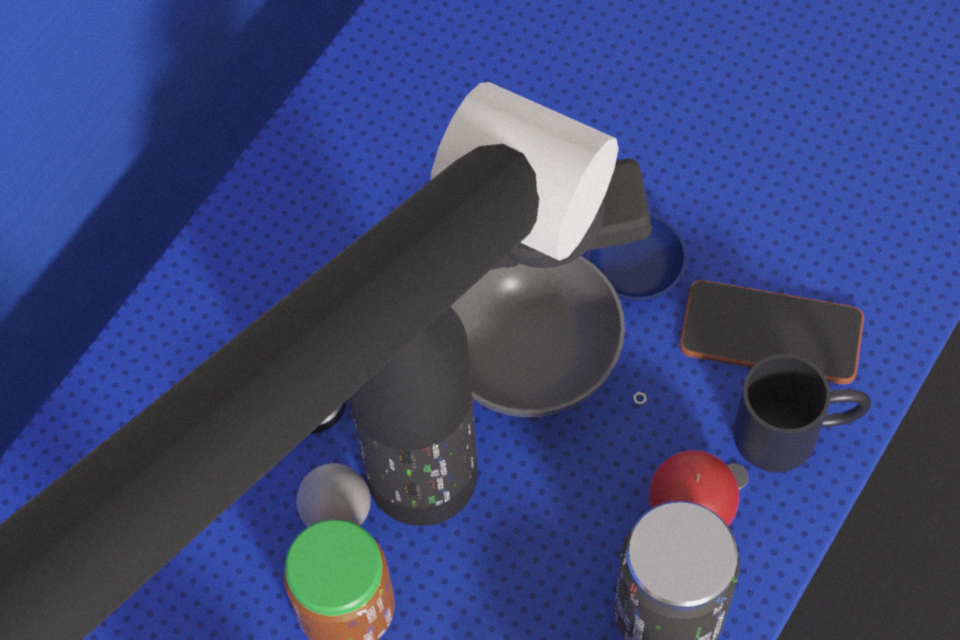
What distance separates the ball at (333, 495) from the camera?
About 138 centimeters
distance camera the jar at (339, 582)
About 130 centimeters
For this image, determine the depth of the mug at (788, 405).
About 145 centimeters
